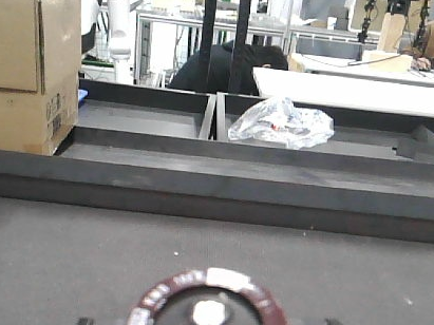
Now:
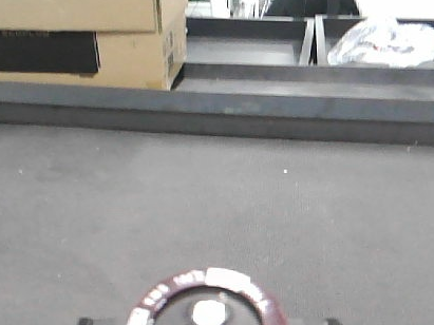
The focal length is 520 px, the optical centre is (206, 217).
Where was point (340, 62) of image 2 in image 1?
[240, 138]
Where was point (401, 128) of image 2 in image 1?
[297, 212]
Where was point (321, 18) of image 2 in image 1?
[223, 95]
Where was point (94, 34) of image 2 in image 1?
out of view
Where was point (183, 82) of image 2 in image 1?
[71, 147]
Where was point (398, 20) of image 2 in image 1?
[295, 103]
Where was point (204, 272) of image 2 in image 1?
moved
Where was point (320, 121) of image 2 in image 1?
[215, 200]
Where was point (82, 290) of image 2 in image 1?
out of view
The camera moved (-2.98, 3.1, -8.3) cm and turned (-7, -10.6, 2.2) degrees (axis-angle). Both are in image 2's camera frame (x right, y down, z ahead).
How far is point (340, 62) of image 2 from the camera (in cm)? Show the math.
Match in image 1: (240, 138)
Lens distortion: small
Corrected for the turn = (240, 138) rotated by (7, 10.6, -2.2) degrees = (337, 65)
Disparity in x = 337 - 340 = -3 px, too small to triangulate
Depth by eye ≈ 141.7 cm
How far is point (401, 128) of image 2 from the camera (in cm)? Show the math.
Match in image 1: (297, 212)
Lens distortion: small
Corrected for the turn = (297, 212) rotated by (7, 10.6, -2.2) degrees = (401, 140)
Disparity in y = 140 - 128 = 12 px
Pixels from centre = 140 - 217 = -77 px
Depth = (focal length * move down - pixels from centre * move ahead) / disparity = (520 * 3.1 - (-77) * (-8.3)) / 12 = (1612 - 639.1) / 12 = 972.9 / 12 = 81.1 cm
